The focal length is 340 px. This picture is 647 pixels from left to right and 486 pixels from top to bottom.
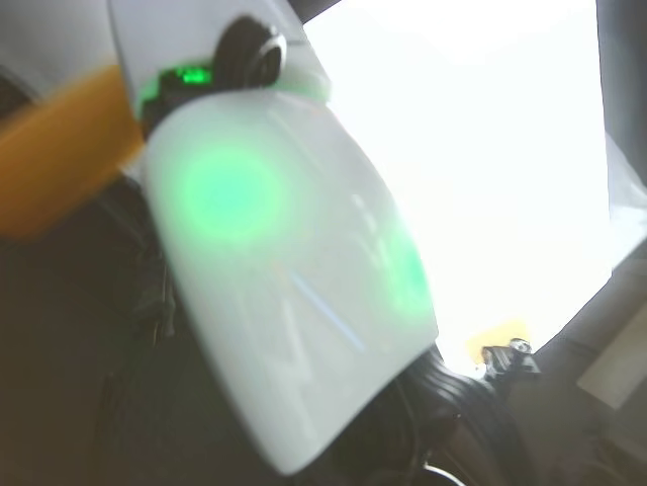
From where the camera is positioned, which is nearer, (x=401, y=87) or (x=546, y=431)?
(x=401, y=87)

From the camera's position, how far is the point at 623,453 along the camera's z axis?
5.843ft

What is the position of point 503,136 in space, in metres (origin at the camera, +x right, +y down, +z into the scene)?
(0.220, -0.180, 0.433)

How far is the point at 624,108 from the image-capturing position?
20.07 inches

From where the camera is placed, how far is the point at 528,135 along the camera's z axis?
449mm

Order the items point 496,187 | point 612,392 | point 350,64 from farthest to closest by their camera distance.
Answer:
point 612,392, point 496,187, point 350,64

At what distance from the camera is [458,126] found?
1.307ft

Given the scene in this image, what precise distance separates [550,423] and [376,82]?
236.6 cm

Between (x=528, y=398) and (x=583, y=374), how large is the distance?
13.90 inches

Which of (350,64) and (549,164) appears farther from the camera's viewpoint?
(549,164)

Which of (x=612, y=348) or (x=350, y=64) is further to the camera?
(x=612, y=348)

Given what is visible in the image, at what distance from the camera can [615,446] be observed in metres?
1.808

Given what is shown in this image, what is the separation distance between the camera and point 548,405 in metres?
2.021

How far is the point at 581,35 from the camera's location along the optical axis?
1.368ft

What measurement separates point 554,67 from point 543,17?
2.46 inches

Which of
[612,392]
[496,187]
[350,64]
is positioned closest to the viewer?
[350,64]

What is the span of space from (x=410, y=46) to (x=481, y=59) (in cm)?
9.8

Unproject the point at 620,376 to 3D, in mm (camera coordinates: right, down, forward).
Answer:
(1572, 573, 1798)

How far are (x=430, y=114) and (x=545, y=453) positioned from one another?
7.674ft

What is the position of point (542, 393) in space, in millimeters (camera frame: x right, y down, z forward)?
(1288, 755, 2050)

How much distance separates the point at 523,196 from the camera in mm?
488

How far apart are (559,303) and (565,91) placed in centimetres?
37.3

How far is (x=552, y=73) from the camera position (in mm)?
424
